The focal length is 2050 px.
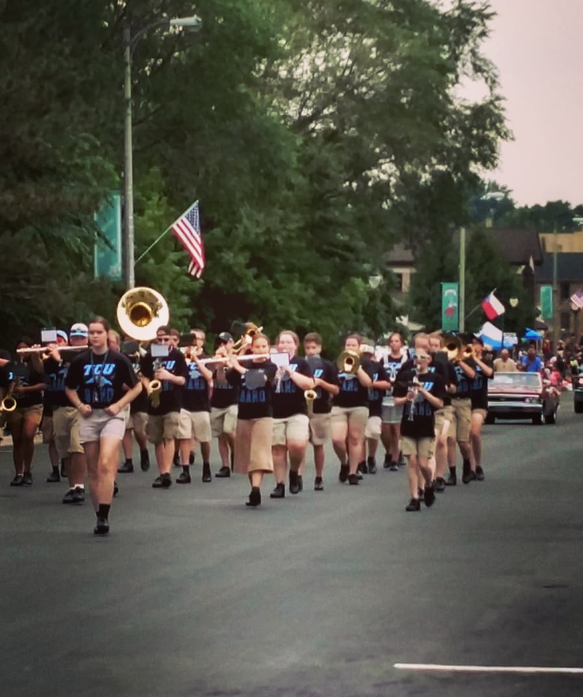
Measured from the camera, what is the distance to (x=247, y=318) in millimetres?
53719

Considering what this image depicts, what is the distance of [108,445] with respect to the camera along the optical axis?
54.4 feet

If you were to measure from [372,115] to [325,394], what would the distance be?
35699 millimetres

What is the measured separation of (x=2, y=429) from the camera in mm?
32812

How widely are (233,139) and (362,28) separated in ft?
43.1

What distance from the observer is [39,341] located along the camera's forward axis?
34.3m

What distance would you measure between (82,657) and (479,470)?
14529mm

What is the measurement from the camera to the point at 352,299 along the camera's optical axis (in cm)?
5812

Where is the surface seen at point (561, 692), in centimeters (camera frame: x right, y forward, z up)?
(116, 883, -148)

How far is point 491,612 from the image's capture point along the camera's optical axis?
11.6 m

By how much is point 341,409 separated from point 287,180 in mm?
25621

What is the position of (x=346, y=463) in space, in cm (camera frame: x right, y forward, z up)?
(63, 2367, -133)

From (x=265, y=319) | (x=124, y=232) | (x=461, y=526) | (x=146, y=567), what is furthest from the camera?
(x=265, y=319)

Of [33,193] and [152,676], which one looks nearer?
[152,676]

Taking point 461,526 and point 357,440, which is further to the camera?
point 357,440

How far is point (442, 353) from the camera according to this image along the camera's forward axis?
20.3m

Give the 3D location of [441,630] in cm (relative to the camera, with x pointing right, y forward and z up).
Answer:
(79, 1077, -148)

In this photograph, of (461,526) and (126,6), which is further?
(126,6)

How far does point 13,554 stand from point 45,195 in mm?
19867

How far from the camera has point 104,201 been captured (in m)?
38.0

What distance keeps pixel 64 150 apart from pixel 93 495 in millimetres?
19240

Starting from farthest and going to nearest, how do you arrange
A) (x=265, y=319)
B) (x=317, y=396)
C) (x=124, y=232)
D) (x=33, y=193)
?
(x=265, y=319)
(x=124, y=232)
(x=33, y=193)
(x=317, y=396)

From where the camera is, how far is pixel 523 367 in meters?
60.7
